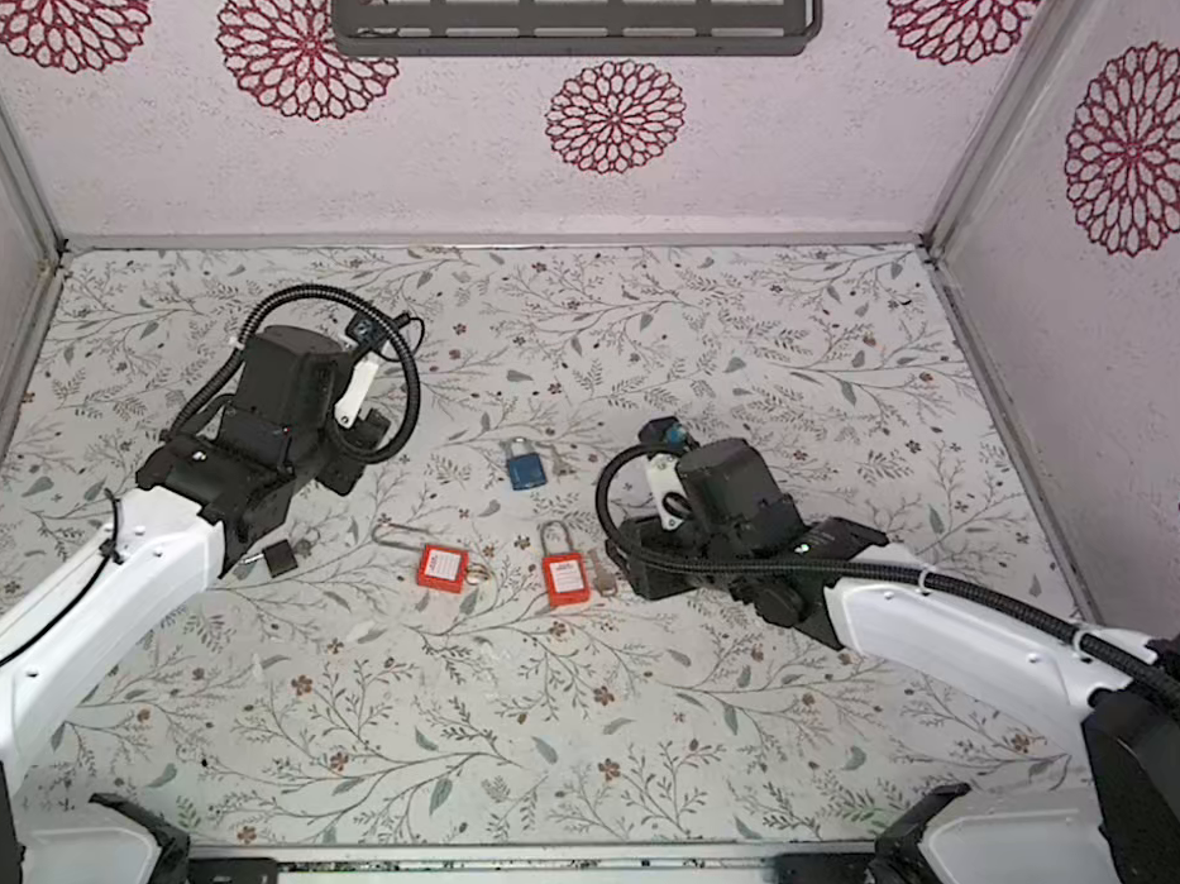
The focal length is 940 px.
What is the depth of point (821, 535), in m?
0.662
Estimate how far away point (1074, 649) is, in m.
0.484
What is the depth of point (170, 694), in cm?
86.9
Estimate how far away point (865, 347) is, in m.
1.135
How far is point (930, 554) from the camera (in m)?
0.963
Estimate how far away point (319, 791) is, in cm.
82.0
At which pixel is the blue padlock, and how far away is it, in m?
(528, 474), 1.007 m
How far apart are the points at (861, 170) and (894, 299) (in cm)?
17.2
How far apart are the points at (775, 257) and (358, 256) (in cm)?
54.7
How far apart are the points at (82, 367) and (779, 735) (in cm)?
84.2
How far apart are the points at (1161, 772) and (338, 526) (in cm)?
70.7
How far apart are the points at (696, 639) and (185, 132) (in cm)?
81.2
